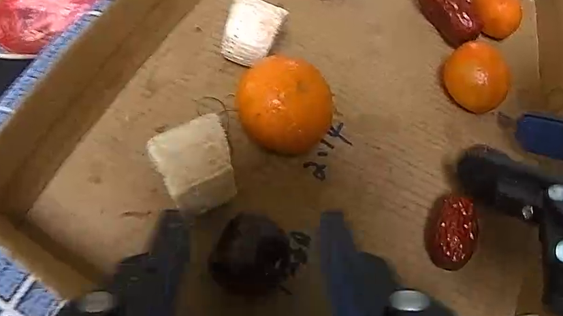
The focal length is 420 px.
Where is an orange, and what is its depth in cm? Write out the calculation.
Location: (283, 99)
Endpoints: (254, 64), (314, 144)
Apparent size = √((314 - 254)² + (144 - 64)²) = 100 px
True size ≈ 3.5 cm
Distance = focal length × true size / apparent size = 420 × 3.5 / 100 = 14.7 cm
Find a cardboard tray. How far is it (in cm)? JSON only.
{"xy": [68, 191], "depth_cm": 14.6}
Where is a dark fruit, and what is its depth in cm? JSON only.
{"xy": [453, 225], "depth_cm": 13.6}
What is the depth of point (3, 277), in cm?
12.0
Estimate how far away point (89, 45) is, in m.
0.15
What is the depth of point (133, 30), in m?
0.17
